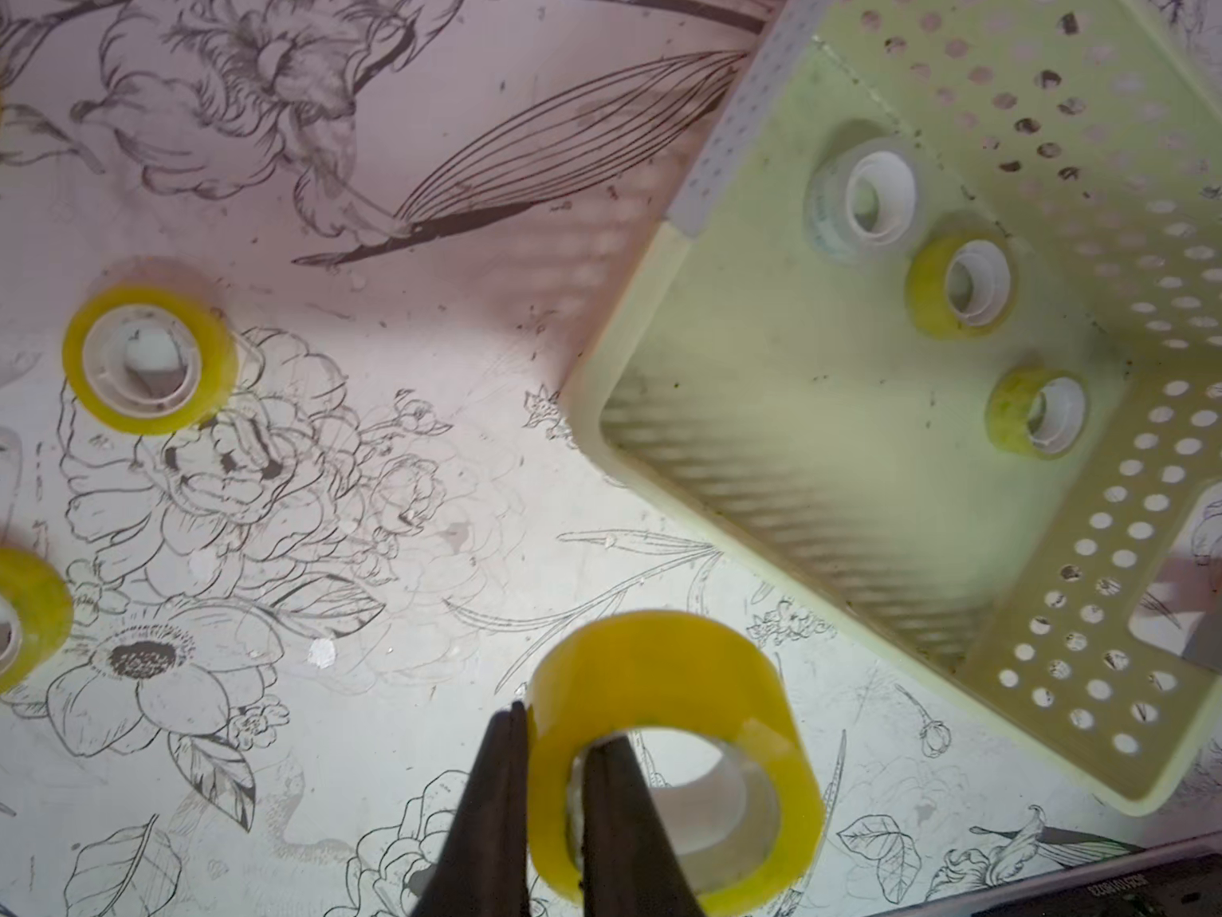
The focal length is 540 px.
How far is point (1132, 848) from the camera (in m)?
0.34
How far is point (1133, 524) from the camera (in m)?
0.26
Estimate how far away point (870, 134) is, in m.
0.24
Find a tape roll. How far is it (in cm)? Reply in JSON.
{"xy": [151, 360], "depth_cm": 19.8}
